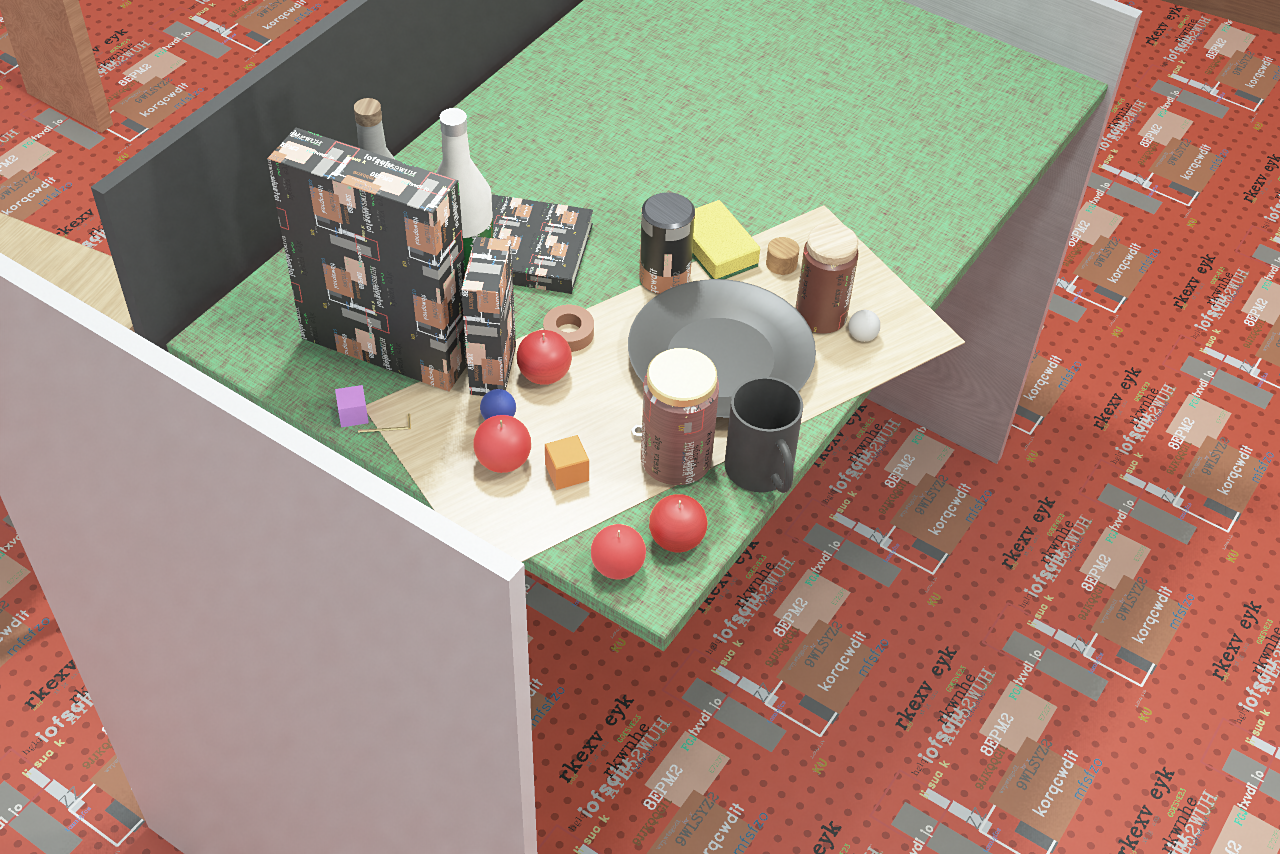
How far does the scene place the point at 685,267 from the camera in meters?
2.05

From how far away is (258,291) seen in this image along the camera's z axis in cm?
206.4

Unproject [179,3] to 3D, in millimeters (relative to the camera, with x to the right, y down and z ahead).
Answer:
(-1103, -1015, 3900)

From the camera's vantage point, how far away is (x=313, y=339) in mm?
2001

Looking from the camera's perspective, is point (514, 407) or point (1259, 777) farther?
point (1259, 777)

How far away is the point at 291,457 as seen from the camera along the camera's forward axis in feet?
4.46

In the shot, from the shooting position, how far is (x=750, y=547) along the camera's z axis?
291.6cm

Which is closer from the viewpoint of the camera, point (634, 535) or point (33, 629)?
point (634, 535)

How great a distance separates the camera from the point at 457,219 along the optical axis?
5.935 ft

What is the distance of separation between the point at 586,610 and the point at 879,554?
537mm

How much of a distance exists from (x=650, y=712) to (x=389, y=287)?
108.7 centimetres

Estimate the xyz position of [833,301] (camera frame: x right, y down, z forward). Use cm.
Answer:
(23.7, -15.4, 199.1)

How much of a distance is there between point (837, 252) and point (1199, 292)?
1.70m

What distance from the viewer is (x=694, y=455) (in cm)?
183.7

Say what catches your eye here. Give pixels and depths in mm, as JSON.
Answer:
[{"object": "plate", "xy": [726, 333], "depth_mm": 2032}, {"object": "cube", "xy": [351, 406], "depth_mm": 1903}]

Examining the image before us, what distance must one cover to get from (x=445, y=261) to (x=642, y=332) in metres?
0.30

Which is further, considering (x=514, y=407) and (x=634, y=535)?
(x=514, y=407)

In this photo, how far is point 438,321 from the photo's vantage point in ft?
6.14
